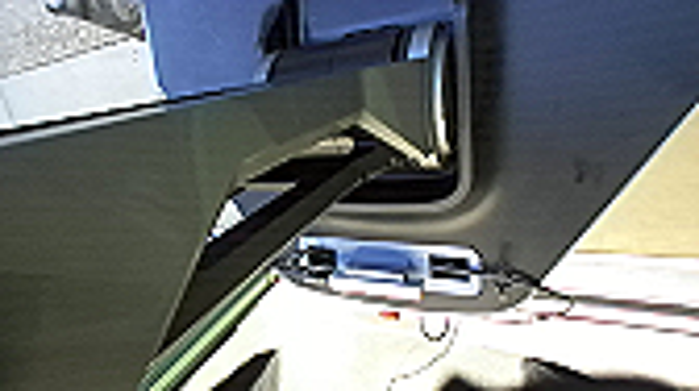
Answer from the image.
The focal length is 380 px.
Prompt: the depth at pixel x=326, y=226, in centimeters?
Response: Its depth is about 47.3 cm.

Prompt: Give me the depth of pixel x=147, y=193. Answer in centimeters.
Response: Estimated at 10.3 cm.

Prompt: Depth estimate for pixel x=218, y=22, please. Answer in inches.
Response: About 19.1 in from the camera.

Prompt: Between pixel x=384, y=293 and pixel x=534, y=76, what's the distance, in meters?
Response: Just about 0.270 m.

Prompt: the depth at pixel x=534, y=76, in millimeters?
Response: Roughly 329 mm from the viewpoint.

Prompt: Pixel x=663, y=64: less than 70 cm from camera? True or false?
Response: True

